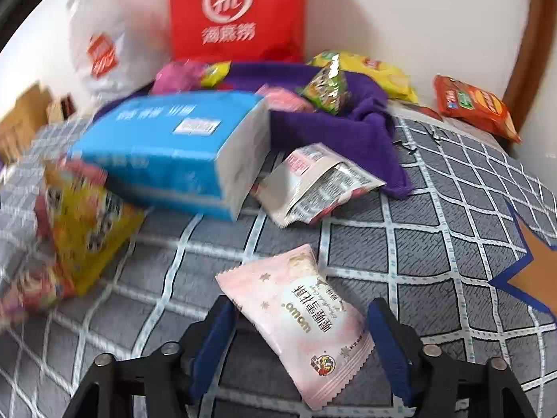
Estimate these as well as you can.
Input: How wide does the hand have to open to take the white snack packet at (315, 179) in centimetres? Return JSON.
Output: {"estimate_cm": 6.8}
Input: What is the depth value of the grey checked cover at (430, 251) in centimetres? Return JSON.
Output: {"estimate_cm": 14.5}
